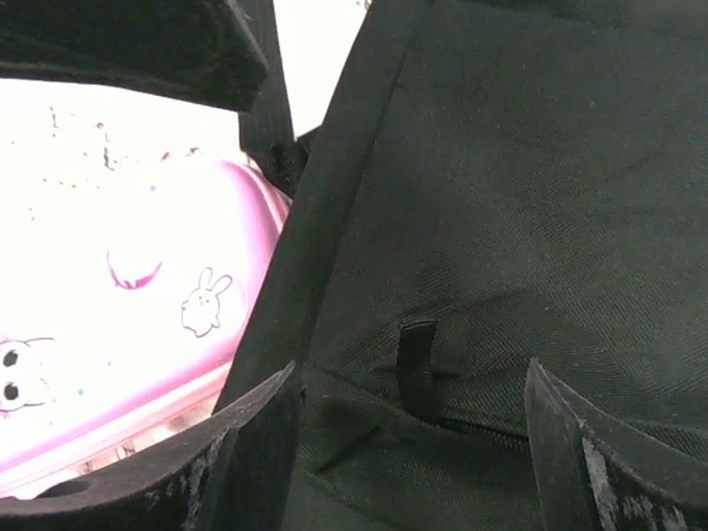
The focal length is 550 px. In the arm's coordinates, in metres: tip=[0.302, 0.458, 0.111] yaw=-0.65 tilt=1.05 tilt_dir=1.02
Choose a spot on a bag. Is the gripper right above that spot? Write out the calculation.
Bag: at (614, 223)
Going straight down, the gripper lands at: (427, 386)
Error right in the image ≈ 0.061 m
Error up in the image ≈ 0.052 m
Image right, in the arm's axes = (cos(yaw), sin(yaw)) = (cos(-0.65), sin(-0.65)) = (0.796, -0.605)
Image up, in the arm's axes = (-sin(yaw), cos(yaw)) = (0.605, 0.796)
Move = error right × image right + error up × image up = 0.061 × (0.796, -0.605) + 0.052 × (0.605, 0.796) = (0.080, 0.004) m
New position = tip + move = (0.302, 0.458) + (0.080, 0.004) = (0.382, 0.462) m
Distance to move = √(0.080² + 0.004²) = 0.080 m
Lined up (within 0.02 m)? 0.080 ≥ 0.02, so no
